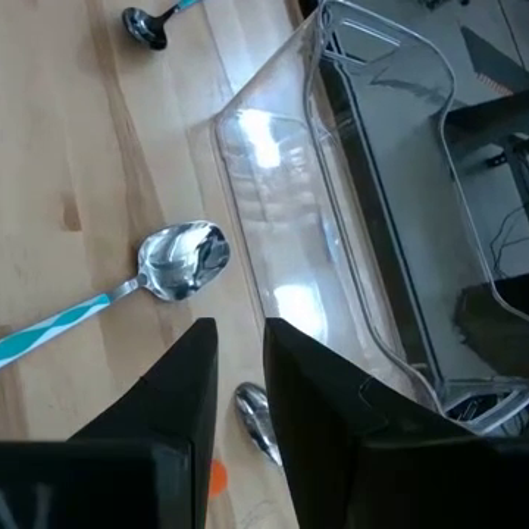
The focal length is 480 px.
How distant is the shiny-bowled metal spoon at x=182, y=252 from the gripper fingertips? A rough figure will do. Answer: I estimate 16 centimetres.
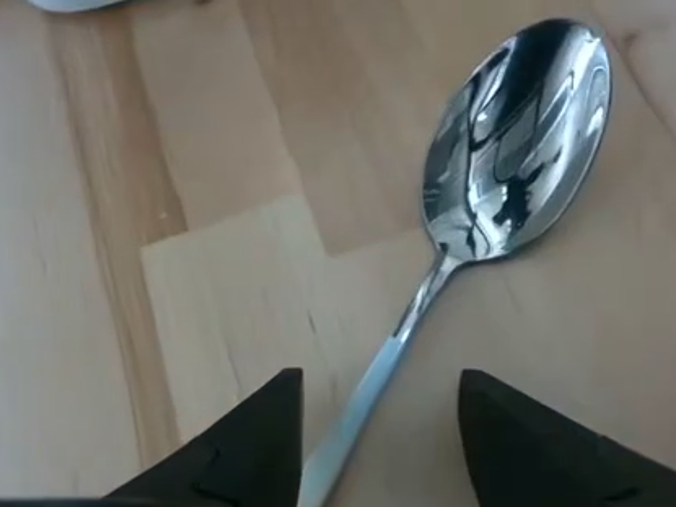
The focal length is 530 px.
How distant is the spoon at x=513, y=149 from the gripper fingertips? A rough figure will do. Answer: I estimate 6 centimetres.
